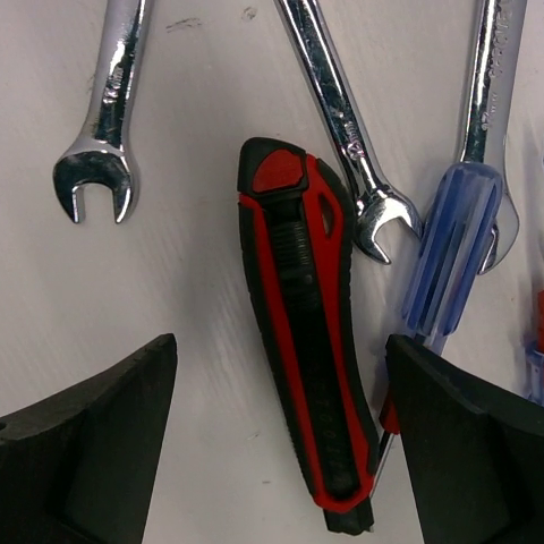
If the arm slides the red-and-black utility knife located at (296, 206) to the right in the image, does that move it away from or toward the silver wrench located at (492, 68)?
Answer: toward
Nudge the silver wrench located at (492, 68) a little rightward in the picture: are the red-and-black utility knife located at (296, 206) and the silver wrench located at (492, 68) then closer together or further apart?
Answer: further apart
